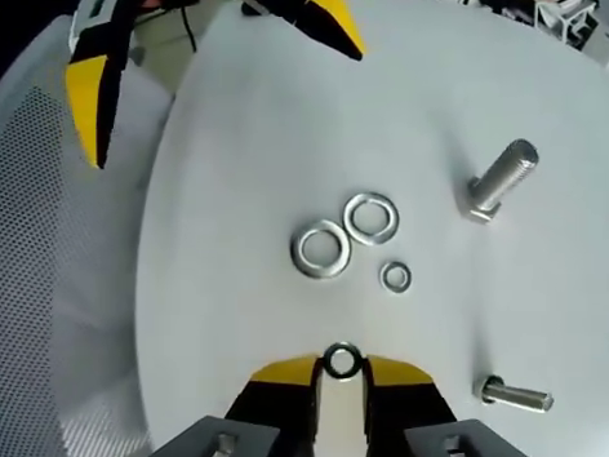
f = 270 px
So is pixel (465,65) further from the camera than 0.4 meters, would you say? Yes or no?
No
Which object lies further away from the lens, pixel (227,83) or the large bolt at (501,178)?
Pixel (227,83)
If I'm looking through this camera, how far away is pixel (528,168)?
0.104 meters
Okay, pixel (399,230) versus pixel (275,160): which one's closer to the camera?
Pixel (399,230)
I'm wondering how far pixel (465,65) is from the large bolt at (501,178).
0.194 meters
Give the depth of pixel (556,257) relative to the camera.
0.140 meters
